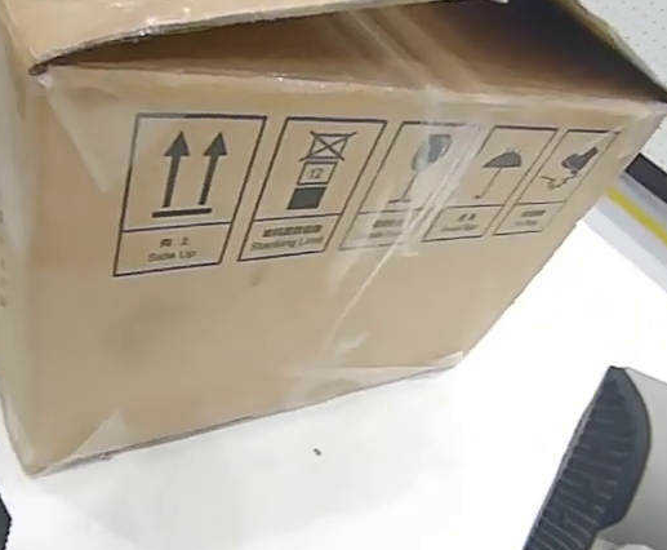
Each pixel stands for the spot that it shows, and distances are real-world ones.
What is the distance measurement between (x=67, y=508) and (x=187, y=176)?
0.143 metres

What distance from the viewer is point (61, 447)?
0.216 m

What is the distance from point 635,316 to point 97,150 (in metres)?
0.433

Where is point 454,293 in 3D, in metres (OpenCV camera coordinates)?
(0.051, 0.012, 0.277)

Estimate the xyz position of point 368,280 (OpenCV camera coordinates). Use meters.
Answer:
(0.011, 0.006, 0.234)

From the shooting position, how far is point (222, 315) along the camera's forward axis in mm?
204

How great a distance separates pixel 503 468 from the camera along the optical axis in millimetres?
316

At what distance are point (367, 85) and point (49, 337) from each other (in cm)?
11.0

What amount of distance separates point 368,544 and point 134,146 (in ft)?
0.639

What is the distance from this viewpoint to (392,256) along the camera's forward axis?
228 millimetres

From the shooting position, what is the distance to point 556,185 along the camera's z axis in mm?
245

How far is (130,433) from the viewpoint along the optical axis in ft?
0.762

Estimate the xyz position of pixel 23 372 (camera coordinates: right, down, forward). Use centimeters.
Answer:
(-9.6, 3.2, 18.3)

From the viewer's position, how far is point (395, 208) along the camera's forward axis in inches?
8.16

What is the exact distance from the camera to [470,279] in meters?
0.274

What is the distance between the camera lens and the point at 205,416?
0.252 m
